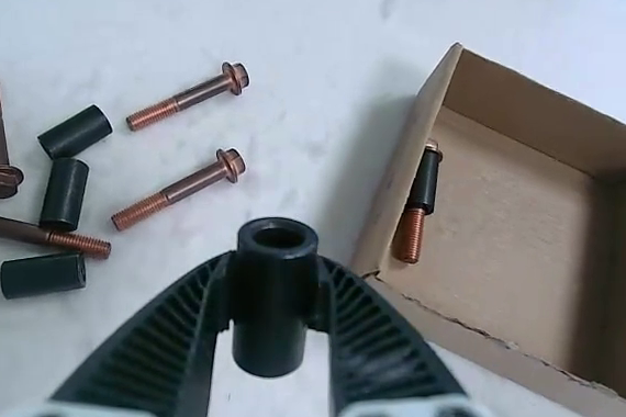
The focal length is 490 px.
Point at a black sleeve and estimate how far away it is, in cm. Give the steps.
Position in the image: (275, 316)
Endpoints: (275, 217), (275, 376)
Span in pixels = 376 − 217 = 159 px
True span ≈ 4.3 cm
Distance from the camera = focal length × true span ÷ span in pixels = 490 × 4.3 ÷ 159 = 13.3 cm
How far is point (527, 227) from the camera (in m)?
0.314
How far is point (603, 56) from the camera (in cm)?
41.4
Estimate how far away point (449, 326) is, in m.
0.233
